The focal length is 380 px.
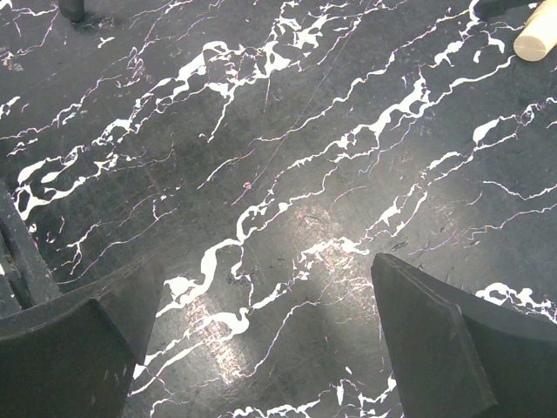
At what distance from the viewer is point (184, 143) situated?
0.991 feet

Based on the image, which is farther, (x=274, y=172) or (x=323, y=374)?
(x=274, y=172)

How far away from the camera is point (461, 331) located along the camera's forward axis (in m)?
0.080

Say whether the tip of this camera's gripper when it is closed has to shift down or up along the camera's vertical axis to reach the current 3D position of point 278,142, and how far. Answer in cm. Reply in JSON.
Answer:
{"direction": "up", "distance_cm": 7.3}

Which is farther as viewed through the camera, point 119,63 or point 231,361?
point 119,63

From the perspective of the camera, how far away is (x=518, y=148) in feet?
0.954

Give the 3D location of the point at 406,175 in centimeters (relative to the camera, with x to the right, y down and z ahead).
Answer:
(9.8, -2.6, 29.0)

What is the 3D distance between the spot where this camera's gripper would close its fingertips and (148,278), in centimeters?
4.5

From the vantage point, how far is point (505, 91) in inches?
11.85

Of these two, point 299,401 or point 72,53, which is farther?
point 72,53

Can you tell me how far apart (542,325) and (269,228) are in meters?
0.218

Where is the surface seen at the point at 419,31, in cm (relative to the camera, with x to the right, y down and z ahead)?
(11.8, -14.7, 31.5)

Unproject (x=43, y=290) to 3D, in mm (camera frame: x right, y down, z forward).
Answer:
(-181, 63, 285)

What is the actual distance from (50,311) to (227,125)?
0.236 metres

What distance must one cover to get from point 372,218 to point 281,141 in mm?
92

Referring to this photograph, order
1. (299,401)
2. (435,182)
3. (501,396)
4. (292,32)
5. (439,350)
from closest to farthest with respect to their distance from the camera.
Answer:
(501,396) < (439,350) < (299,401) < (435,182) < (292,32)

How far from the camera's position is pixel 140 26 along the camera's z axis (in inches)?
12.89

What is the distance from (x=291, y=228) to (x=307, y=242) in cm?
1.6

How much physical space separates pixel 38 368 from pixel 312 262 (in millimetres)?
221

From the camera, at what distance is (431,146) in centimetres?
29.4

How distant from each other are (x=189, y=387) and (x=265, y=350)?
59 mm

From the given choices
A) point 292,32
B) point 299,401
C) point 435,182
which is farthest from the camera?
point 292,32

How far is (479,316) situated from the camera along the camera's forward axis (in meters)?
0.081

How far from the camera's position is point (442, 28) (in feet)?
1.035

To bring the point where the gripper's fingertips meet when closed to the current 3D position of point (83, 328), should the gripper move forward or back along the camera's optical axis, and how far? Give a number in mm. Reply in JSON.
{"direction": "back", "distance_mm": 64}

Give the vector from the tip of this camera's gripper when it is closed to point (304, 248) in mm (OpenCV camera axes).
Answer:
(23, 9, 132)

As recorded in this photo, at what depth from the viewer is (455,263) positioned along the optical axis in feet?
0.899
